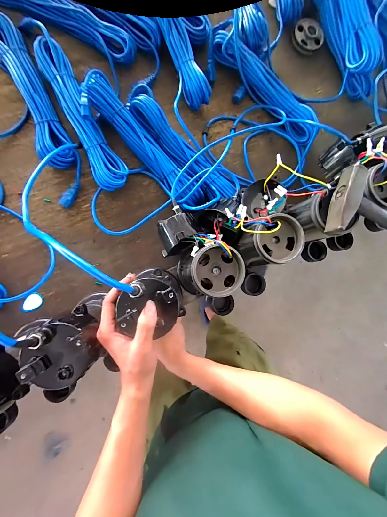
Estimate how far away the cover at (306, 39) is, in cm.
61.4
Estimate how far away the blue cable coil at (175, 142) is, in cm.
52.3
